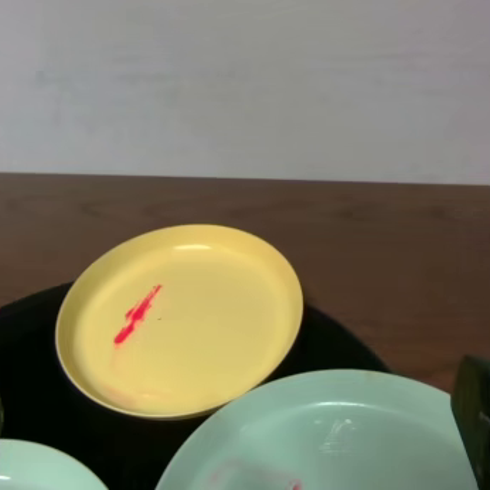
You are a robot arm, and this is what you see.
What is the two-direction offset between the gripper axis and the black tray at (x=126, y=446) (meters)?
Correction is 0.051 m to the left and 0.153 m down.
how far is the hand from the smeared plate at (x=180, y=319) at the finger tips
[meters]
I'd put it at 0.254 m.
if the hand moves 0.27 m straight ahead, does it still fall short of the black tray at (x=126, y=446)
no
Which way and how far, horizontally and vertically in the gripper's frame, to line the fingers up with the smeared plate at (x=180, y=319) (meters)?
To center the smeared plate at (x=180, y=319) on the tool axis, the gripper moves 0.026 m to the left and 0.131 m down.
